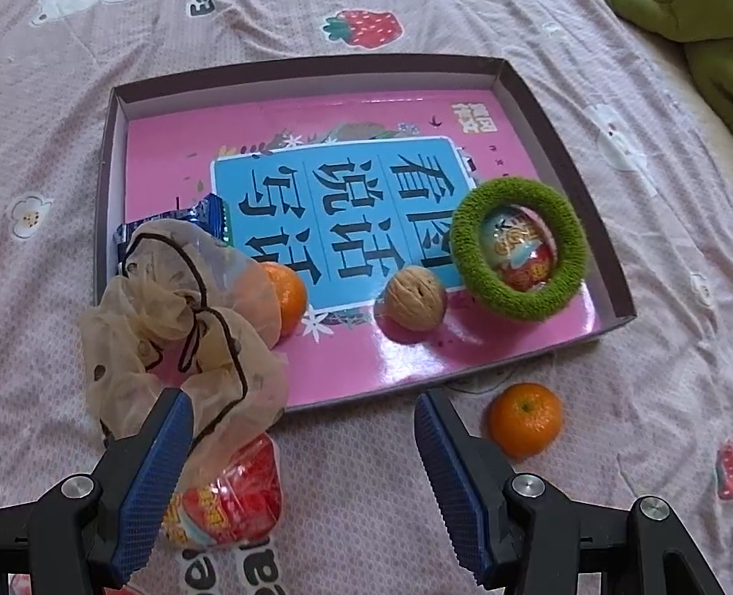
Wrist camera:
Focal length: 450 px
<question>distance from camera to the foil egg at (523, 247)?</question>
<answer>approximately 0.245 meters</answer>
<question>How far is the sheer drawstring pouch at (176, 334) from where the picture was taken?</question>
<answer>approximately 0.186 meters</answer>
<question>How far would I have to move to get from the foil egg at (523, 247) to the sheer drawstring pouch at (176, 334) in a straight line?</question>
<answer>approximately 0.188 meters</answer>
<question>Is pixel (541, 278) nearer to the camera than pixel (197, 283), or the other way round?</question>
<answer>pixel (197, 283)</answer>
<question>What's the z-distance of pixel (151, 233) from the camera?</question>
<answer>approximately 0.179 meters</answer>
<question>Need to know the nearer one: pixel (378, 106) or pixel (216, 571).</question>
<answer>pixel (216, 571)</answer>
